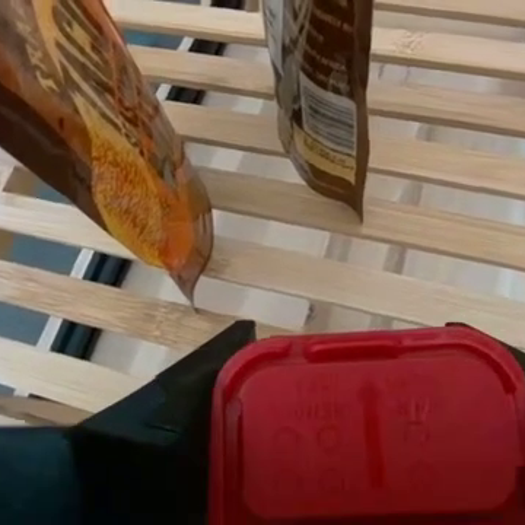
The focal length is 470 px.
* **distance from fingertips to the red-capped jar seen at (374, 425):** 4.1 centimeters.
